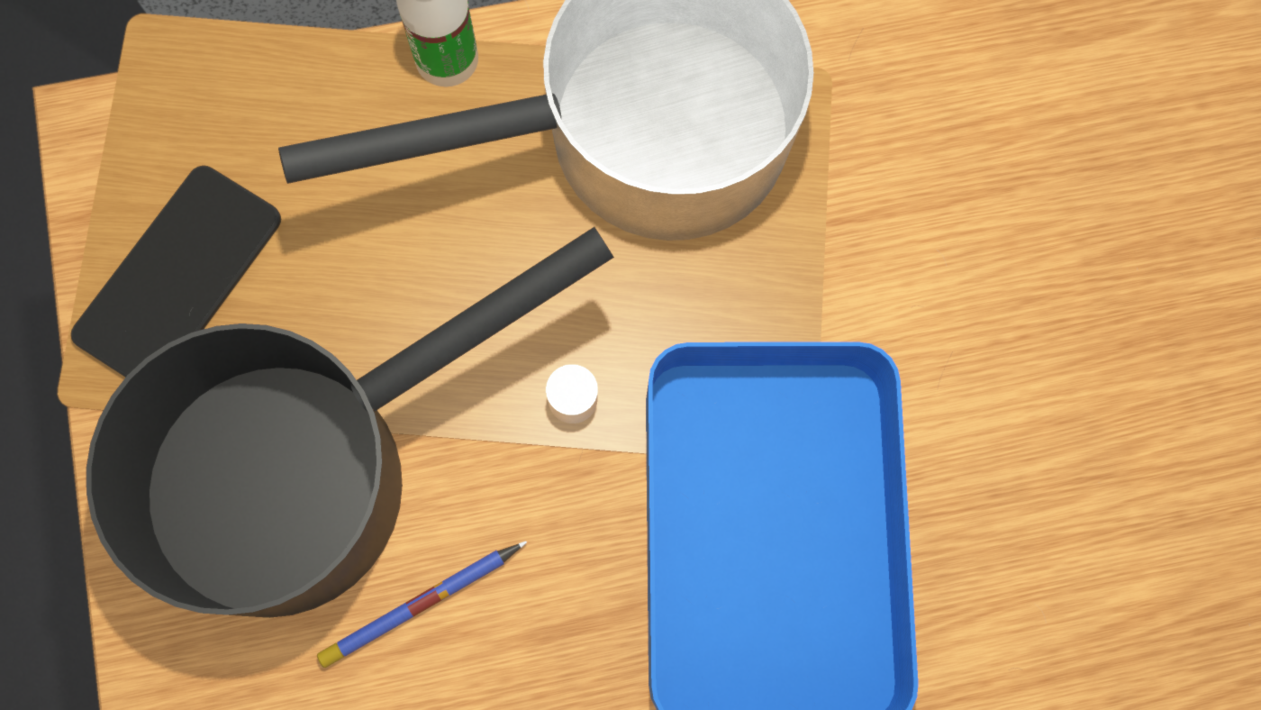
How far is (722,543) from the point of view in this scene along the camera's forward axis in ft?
2.748

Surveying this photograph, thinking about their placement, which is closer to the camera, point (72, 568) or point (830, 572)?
point (830, 572)

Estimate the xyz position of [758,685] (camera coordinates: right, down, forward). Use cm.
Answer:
(8.1, 20.7, 81.7)

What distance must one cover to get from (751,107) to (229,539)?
17.93 inches

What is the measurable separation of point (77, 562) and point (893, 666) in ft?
3.528

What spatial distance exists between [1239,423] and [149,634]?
0.724 m

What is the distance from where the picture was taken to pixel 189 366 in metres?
0.806

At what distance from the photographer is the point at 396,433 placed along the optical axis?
85.5cm

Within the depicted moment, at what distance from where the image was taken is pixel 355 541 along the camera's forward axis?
743 millimetres

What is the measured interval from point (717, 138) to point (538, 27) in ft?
0.502

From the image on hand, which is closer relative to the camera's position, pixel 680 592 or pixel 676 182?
pixel 680 592

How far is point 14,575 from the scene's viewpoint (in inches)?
59.78

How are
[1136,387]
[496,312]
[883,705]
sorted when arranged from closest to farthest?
[496,312] < [883,705] < [1136,387]

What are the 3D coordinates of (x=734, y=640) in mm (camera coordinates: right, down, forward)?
(66, 180, 823)

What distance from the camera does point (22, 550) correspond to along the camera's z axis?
1525mm

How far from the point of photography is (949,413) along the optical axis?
2.840 ft

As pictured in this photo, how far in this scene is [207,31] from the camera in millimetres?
921
